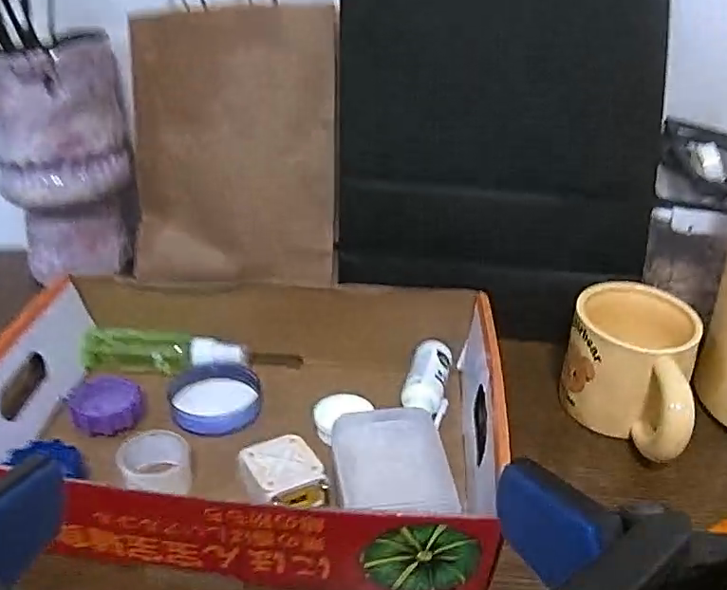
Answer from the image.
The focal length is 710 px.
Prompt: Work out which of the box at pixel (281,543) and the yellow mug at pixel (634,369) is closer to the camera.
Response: The box

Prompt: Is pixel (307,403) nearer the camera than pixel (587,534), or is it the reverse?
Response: Pixel (587,534)

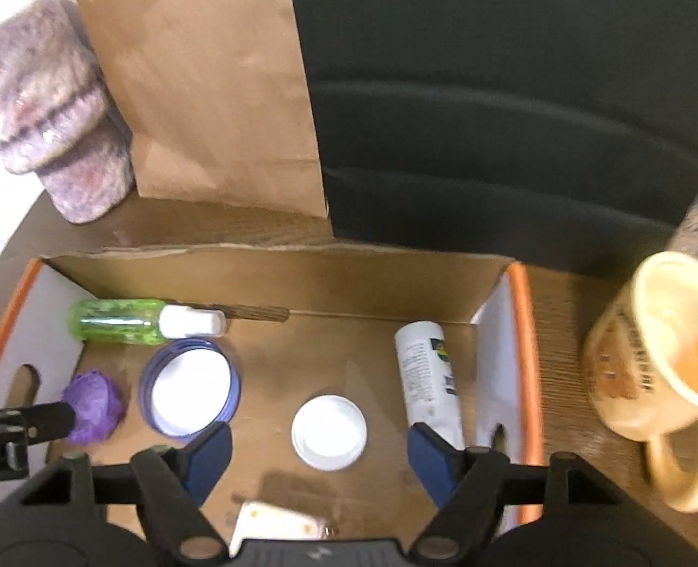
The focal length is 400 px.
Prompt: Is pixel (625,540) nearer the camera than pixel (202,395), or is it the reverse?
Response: Pixel (625,540)

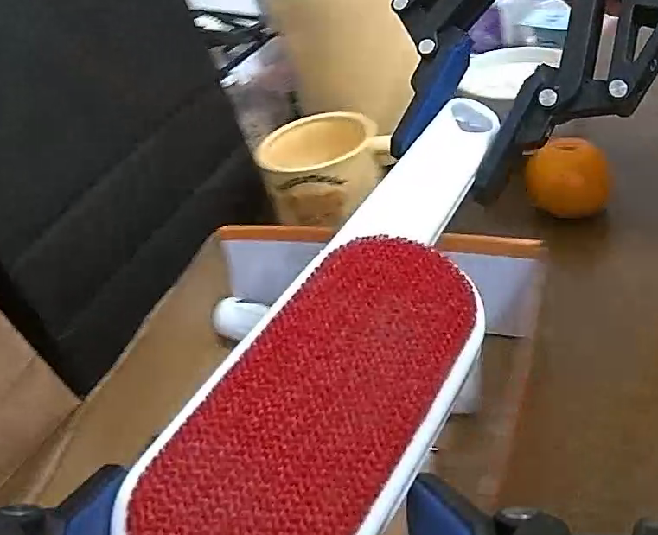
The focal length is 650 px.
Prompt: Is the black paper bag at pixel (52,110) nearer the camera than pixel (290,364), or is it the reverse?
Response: Pixel (290,364)

